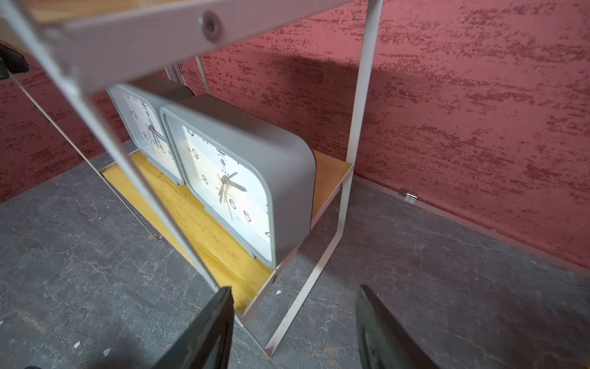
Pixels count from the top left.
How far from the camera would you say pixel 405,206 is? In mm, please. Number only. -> 419
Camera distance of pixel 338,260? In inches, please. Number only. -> 13.9
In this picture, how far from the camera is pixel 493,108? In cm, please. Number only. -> 29.8
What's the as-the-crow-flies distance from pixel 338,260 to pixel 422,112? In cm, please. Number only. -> 27.7
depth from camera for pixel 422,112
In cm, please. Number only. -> 35.5
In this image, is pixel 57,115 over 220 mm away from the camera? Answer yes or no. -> Yes
